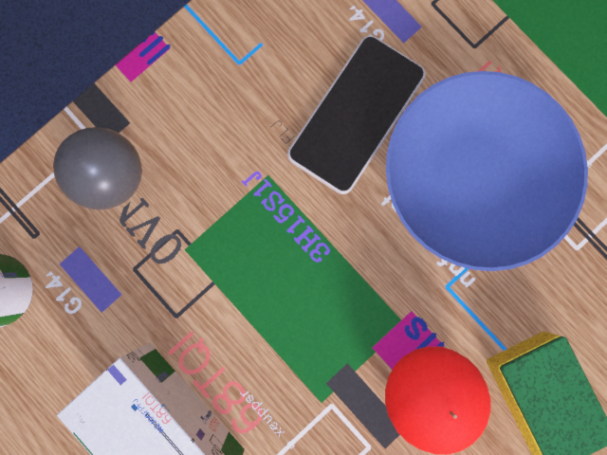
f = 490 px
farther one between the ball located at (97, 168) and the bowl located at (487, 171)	the bowl
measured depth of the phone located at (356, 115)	45.2 centimetres
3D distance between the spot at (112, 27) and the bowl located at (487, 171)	134.5 centimetres
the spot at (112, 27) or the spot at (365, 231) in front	the spot at (365, 231)
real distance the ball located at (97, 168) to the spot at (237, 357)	20.3 centimetres
